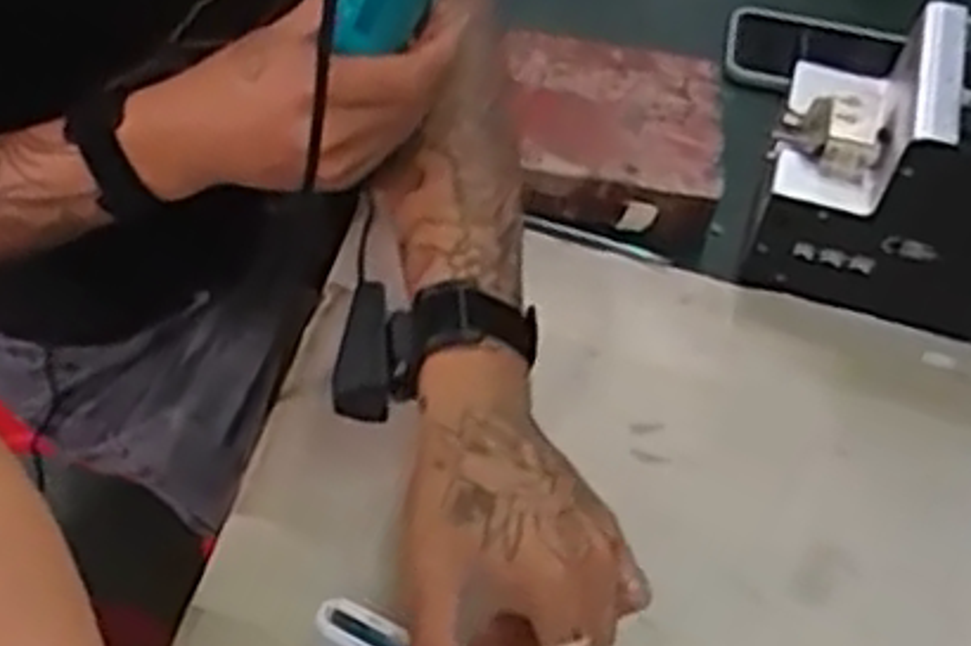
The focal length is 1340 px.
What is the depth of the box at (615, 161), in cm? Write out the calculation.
Opposite edges: (511, 31), (693, 265)
Actual span ≈ 19.2 cm
Span in the image = √((693 - 511)² + (265 - 31)²) = 296 px
Depth = focal length · actual span / span in the image = 1340 · 19.2 / 296 = 86.9 cm
